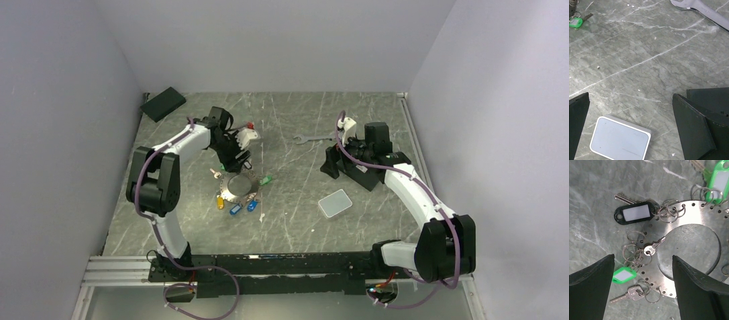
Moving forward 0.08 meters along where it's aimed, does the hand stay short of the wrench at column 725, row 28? yes
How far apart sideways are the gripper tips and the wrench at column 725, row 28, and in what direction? right: 0.169 meters
